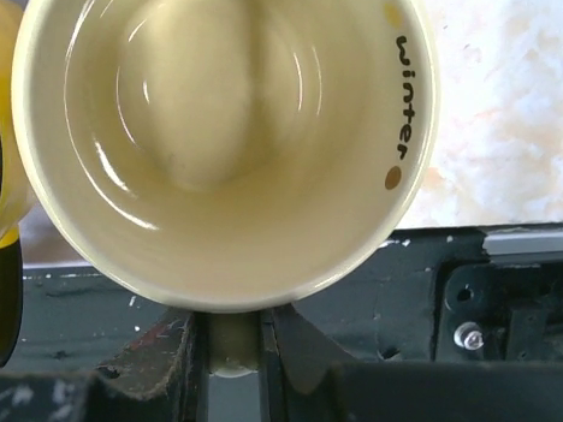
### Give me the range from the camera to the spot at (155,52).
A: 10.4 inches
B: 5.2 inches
B

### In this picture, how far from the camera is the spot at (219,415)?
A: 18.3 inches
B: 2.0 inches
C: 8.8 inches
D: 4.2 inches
C

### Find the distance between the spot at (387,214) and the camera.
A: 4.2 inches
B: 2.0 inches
A

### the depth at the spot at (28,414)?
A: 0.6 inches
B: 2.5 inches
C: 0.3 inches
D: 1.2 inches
D

